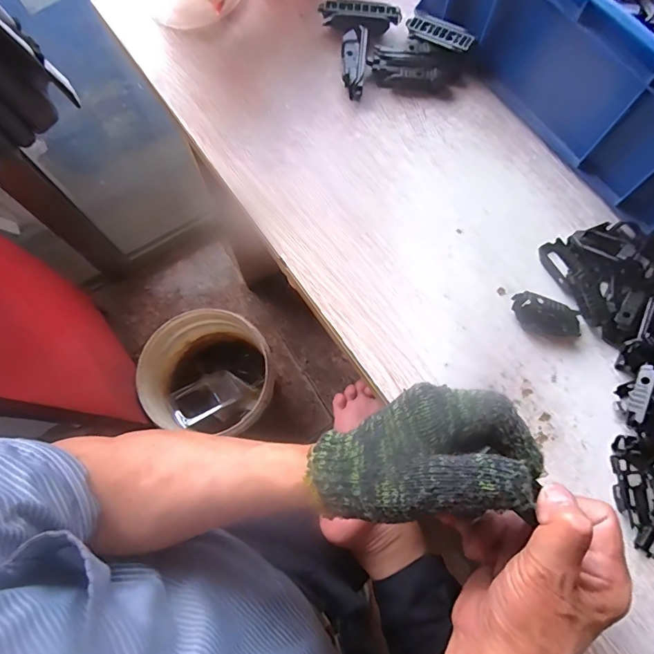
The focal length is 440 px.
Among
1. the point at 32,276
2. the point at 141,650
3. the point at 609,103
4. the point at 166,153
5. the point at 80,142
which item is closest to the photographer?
the point at 141,650

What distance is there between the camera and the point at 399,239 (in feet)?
1.285

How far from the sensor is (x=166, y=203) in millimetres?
1316

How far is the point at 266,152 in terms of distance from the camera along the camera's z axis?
41.6 cm

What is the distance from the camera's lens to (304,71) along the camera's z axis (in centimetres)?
43.9

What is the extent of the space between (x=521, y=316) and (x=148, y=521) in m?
0.332

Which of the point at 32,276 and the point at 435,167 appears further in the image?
the point at 32,276

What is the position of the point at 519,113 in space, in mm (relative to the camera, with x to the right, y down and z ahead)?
(184, -204, 422)

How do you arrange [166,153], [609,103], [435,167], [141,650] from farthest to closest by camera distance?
1. [166,153]
2. [435,167]
3. [609,103]
4. [141,650]

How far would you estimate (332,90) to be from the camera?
43.3 centimetres

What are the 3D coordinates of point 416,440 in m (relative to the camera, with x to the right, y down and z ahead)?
(0.053, 0.067, 0.261)

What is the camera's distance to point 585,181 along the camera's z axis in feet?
1.331

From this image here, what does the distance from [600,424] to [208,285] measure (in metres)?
1.005

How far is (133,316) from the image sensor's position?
1.153 metres

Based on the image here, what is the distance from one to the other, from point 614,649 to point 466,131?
1.420ft

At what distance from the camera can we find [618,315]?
353 mm

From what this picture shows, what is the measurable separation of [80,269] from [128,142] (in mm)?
363

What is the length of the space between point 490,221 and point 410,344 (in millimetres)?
136

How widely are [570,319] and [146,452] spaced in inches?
13.83

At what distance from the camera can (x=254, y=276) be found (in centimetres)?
117.4

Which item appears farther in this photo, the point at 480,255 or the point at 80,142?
the point at 80,142

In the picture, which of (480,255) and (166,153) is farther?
(166,153)

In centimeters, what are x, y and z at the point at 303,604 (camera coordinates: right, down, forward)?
(-2.0, 23.7, 37.7)
